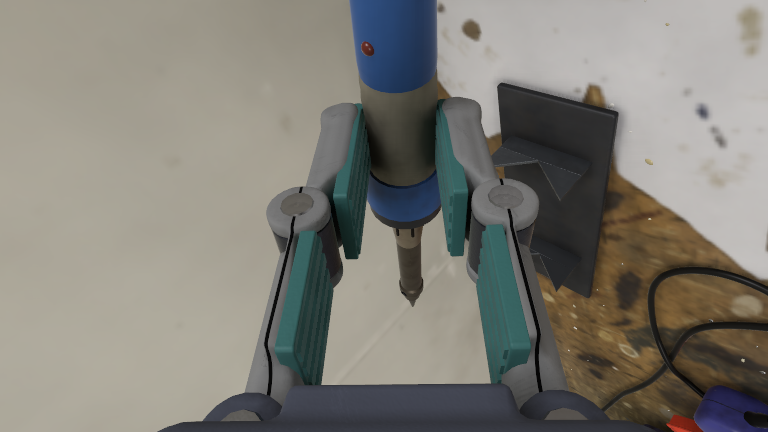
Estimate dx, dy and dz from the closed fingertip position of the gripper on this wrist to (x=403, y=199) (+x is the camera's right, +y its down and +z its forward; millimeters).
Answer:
(1, 11, 21)

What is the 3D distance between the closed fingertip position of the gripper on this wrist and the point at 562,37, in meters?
0.17

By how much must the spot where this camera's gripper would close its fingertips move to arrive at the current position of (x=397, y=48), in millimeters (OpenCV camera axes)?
(-2, -25, -25)

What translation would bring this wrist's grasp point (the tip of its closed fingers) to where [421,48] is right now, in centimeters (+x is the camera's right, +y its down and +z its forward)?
(0.4, -2.6, -2.3)

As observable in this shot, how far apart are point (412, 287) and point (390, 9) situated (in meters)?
0.16

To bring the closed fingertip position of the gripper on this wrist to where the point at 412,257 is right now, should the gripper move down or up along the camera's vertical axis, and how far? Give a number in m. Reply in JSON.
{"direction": "down", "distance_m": 0.036}

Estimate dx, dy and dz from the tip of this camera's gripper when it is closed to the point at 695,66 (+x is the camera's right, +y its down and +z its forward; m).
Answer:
(0.141, -0.054, 0.075)

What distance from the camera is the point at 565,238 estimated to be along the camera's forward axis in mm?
358

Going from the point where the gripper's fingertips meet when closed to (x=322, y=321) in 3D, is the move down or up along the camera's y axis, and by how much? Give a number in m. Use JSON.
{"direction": "down", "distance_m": 0.040}

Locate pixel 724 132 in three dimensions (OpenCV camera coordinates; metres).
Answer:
(0.169, -0.041, 0.221)

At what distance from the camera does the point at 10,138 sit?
21.4 centimetres

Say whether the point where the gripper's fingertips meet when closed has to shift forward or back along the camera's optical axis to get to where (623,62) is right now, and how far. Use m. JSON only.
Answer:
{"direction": "forward", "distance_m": 0.098}

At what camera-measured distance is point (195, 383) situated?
0.30m

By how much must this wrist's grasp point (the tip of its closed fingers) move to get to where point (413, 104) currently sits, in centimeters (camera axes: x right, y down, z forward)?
(0.3, -1.5, -1.0)

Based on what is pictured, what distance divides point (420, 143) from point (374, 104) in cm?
2.0

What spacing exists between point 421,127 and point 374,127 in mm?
14

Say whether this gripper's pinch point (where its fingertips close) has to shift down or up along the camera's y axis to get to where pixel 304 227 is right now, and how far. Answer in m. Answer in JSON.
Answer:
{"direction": "down", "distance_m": 0.019}

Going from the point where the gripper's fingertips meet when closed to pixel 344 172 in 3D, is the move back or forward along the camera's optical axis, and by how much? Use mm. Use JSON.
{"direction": "back", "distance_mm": 22}

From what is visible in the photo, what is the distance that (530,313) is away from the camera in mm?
80

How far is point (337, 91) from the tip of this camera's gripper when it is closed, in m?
0.20
